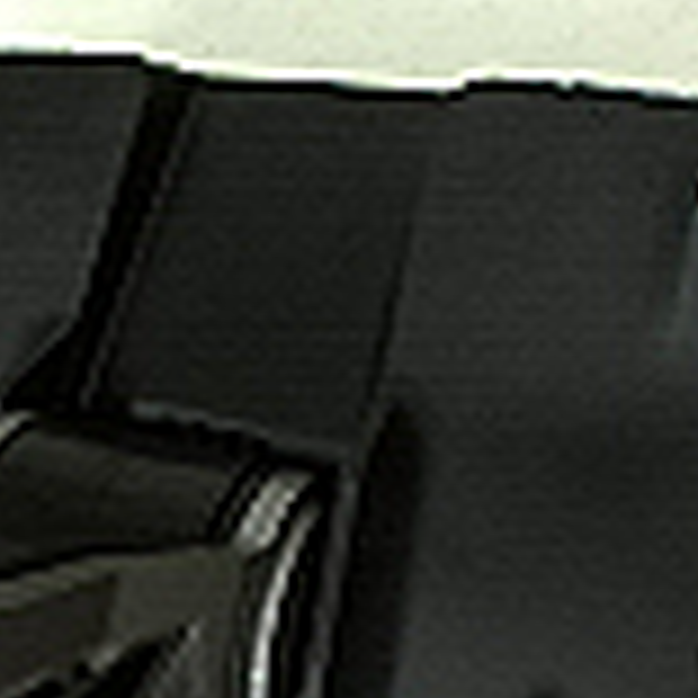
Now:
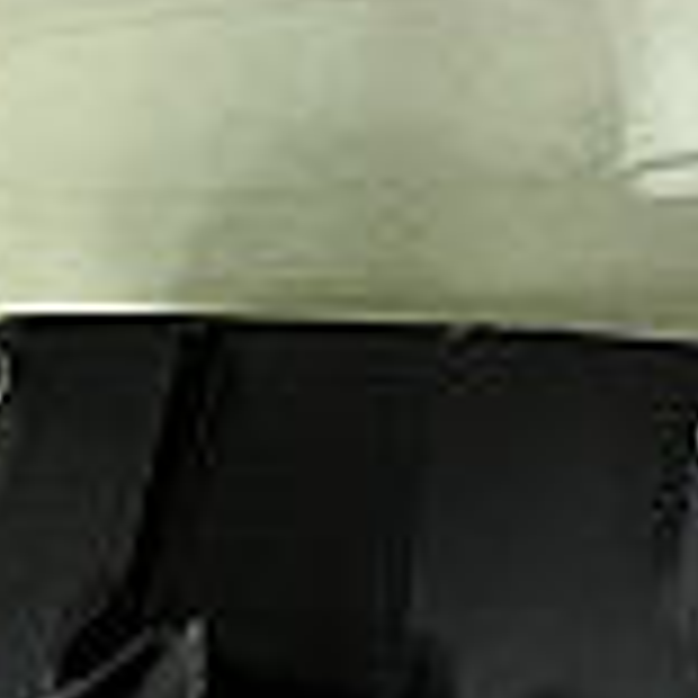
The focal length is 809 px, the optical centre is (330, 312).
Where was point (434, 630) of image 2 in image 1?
[415, 373]
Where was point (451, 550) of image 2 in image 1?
[439, 295]
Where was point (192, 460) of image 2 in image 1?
[151, 213]
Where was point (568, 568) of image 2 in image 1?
[560, 315]
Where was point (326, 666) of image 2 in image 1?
[292, 416]
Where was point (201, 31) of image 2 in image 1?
out of view
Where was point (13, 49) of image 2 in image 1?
out of view
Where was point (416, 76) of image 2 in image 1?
out of view
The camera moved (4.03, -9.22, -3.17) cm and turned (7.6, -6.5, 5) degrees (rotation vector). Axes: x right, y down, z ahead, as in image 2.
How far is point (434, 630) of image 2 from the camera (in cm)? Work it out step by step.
Match in image 1: (415, 373)
Lens distortion: small
Without the rotation = (415, 373) rotated by (-7.6, 6.5, -5) degrees = (522, 473)
Parallax in y = 473 − 630 = -157 px
Pixels from centre = 473 − 312 = 161 px
Depth = (focal length × move down − pixels from centre × move ahead) ÷ parallax = (809 × (-9.22) − 161 × (-3.17)) ÷ (-157) = (-7458.98 − (-510.37)) ÷ (-157) = -6948.61 ÷ (-157) = 44.3 cm
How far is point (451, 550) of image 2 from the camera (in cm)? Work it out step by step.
Match in image 1: (439, 295)
Lens distortion: small
Without the rotation = (439, 295) rotated by (-7.6, 6.5, -5) degrees = (538, 390)
Parallax in y = 390 − 550 = -160 px
Pixels from centre = 390 − 312 = 78 px
Depth = (focal length × move down − pixels from centre × move ahead) ÷ parallax = (809 × (-9.22) − 78 × (-3.17)) ÷ (-160) = (-7458.98 − (-247.26)) ÷ (-160) = -7211.72 ÷ (-160) = 45.1 cm
